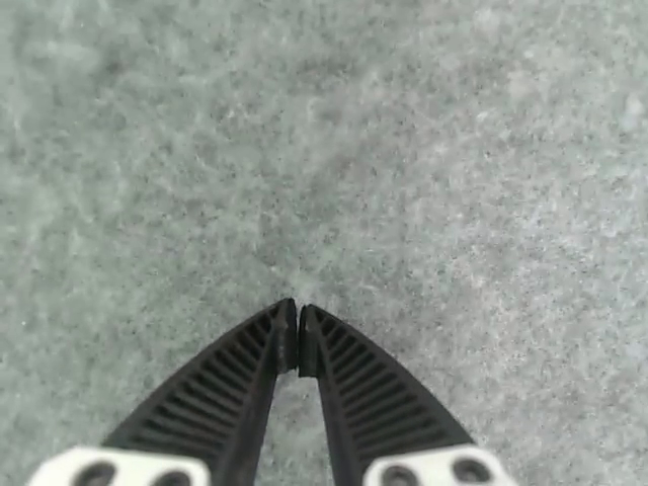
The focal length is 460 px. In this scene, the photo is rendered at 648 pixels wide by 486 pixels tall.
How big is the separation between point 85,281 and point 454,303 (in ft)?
0.347

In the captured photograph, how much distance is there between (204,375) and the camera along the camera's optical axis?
0.096 m

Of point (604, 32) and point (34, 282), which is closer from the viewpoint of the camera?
point (34, 282)

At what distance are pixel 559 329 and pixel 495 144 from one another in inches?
2.43

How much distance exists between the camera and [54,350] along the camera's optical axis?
123 mm

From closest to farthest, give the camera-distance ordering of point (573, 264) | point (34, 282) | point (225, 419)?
point (225, 419), point (34, 282), point (573, 264)

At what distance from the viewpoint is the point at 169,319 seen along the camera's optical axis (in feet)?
0.418

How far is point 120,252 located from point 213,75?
0.186 feet

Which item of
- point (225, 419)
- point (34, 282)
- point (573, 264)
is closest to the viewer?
point (225, 419)

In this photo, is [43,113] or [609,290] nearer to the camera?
[43,113]

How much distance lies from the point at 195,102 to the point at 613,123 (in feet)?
0.435

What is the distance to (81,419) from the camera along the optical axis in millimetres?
123

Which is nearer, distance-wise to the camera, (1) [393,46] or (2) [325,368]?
(2) [325,368]

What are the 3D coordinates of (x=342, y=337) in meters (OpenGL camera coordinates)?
(0.002, -0.024, -0.115)

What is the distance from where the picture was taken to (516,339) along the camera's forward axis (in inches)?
5.61

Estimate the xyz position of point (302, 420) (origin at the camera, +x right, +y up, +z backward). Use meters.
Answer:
(-0.009, -0.051, -0.131)

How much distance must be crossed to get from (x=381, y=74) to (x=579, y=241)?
8.2cm

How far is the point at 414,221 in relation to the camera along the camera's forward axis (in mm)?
140

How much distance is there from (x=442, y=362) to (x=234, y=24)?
118mm

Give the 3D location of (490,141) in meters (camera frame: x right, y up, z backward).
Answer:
(0.050, 0.032, -0.144)

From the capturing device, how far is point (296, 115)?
0.136 metres

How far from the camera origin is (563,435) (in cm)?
14.3

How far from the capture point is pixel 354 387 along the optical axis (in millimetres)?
95
